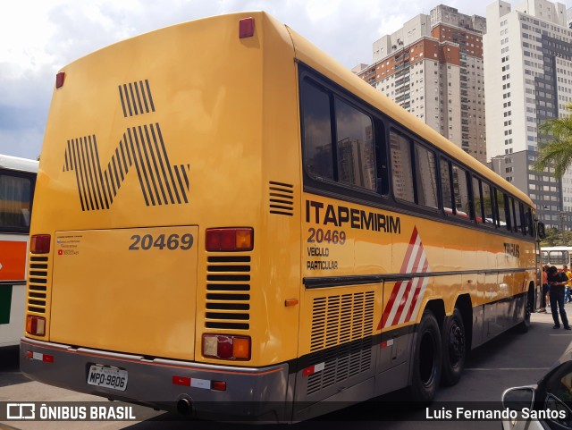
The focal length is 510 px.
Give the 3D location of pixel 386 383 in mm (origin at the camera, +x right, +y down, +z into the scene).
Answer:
(973, 1635, 4934)

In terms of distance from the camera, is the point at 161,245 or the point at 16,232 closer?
the point at 161,245

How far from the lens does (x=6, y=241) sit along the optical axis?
7.21m

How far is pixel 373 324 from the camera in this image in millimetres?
4715

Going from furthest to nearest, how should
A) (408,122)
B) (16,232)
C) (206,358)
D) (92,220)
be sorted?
1. (16,232)
2. (408,122)
3. (92,220)
4. (206,358)

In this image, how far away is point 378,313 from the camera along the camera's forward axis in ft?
15.8

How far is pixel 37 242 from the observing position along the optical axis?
462 cm

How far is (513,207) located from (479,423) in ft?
23.0

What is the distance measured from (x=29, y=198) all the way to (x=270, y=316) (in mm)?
5800

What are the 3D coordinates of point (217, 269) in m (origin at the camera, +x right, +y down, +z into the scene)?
(-0.47, 0.38, 3.52)

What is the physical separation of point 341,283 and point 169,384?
1565mm

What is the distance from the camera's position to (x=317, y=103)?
4160 mm

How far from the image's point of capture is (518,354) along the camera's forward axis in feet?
30.9

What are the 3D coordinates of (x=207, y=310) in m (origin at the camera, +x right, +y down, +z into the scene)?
(-0.54, 0.66, 3.50)

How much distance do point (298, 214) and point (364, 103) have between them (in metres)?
1.67

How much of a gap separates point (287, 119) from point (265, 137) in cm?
30

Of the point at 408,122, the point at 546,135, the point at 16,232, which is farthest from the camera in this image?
the point at 546,135

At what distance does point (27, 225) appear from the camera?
7.54 m

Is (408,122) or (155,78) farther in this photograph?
(408,122)

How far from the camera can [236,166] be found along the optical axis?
3562 mm

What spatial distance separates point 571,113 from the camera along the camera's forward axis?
24266mm

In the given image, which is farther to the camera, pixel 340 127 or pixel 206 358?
pixel 340 127

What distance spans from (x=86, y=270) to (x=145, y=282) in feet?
2.22
